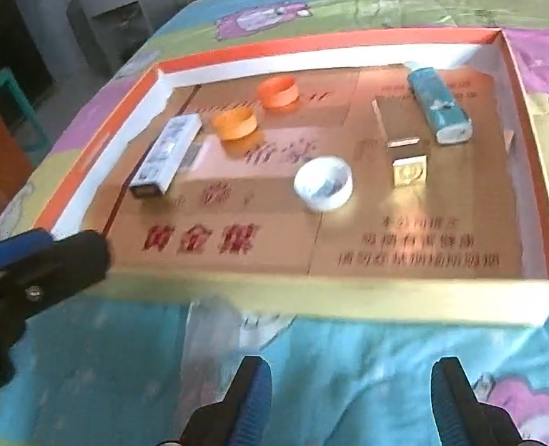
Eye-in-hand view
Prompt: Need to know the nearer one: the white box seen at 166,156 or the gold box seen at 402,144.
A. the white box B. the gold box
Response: B.

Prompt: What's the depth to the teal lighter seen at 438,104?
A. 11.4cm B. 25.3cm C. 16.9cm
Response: B.

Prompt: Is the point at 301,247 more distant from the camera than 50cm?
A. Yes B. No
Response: B.

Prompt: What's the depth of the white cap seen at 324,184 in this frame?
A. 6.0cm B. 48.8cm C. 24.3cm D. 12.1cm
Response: C.

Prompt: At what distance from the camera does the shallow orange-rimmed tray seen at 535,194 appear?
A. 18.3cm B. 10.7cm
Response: A.

